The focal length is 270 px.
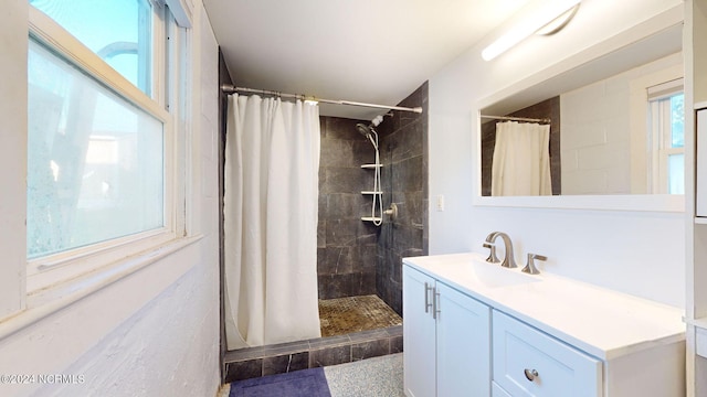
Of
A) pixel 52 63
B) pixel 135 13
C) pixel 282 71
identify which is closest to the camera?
pixel 52 63

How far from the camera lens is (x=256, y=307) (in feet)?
6.24

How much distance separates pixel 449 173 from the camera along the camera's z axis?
190 centimetres

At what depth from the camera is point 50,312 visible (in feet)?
1.25

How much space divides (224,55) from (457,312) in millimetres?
2076

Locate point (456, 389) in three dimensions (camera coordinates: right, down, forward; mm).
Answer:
(435, 808, 1134)

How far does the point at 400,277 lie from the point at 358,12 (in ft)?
6.98

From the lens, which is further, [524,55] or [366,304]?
[366,304]

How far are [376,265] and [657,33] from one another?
2.75 meters

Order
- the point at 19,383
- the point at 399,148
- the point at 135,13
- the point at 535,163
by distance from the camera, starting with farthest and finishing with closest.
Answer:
the point at 399,148
the point at 535,163
the point at 135,13
the point at 19,383

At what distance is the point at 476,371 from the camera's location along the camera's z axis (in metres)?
1.02

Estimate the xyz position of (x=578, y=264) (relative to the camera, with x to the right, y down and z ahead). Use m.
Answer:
(0.92, 0.27, 1.10)

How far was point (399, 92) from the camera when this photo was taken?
2.41 m

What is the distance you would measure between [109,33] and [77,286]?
2.21 feet

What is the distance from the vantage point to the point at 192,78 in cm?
114

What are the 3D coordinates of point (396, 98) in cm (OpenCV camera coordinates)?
(41, -95, 256)

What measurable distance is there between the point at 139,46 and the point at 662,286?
1877mm

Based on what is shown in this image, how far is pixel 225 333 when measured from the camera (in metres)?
1.83

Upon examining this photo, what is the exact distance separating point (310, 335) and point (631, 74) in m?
2.23

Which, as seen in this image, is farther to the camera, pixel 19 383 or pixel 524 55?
pixel 524 55

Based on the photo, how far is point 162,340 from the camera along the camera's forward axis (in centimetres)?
84

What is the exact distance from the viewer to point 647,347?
68cm

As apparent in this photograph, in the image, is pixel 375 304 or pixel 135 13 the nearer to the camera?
pixel 135 13
